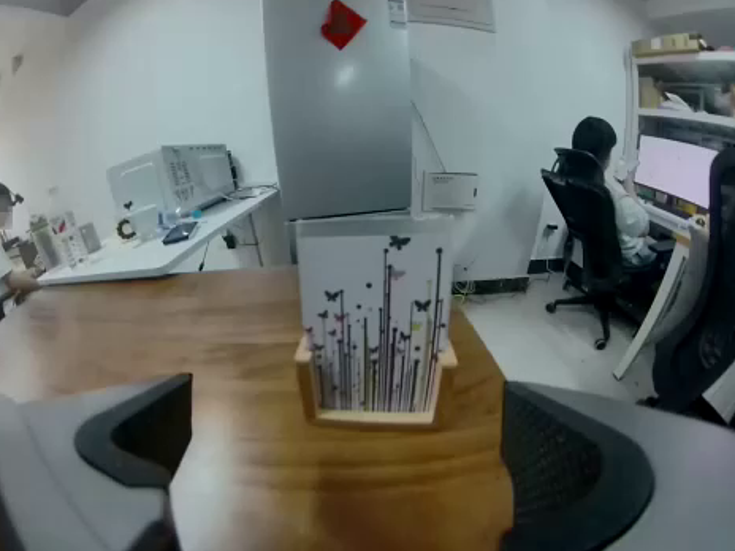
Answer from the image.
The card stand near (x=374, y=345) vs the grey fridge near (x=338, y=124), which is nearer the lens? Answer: The card stand
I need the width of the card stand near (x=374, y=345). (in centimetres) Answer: About 9.4 centimetres
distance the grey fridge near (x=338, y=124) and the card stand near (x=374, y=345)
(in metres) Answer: About 0.864 metres
